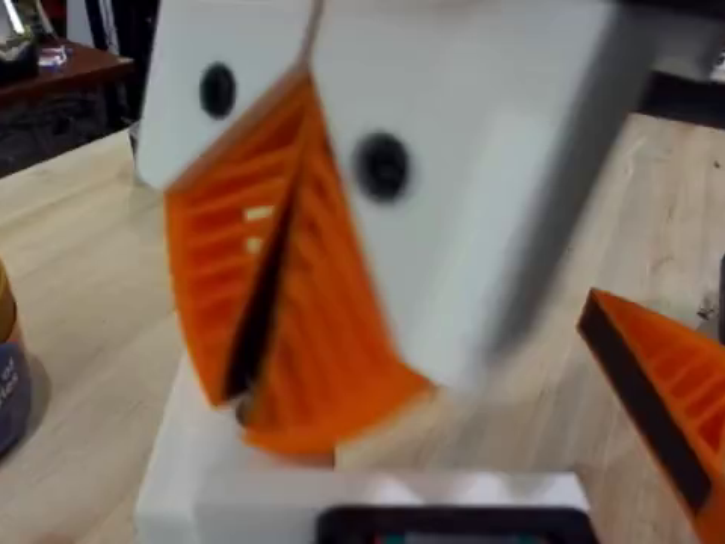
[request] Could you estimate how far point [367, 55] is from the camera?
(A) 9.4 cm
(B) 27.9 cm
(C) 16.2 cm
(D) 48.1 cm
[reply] A
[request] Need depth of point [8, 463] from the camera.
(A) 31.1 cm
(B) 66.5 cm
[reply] A
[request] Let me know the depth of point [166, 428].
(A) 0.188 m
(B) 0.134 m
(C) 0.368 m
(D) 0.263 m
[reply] B
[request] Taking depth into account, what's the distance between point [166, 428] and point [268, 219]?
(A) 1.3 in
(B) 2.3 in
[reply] B
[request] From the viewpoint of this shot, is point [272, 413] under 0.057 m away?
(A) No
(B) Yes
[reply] A
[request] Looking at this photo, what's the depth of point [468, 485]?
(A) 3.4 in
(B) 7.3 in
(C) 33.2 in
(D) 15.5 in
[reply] A
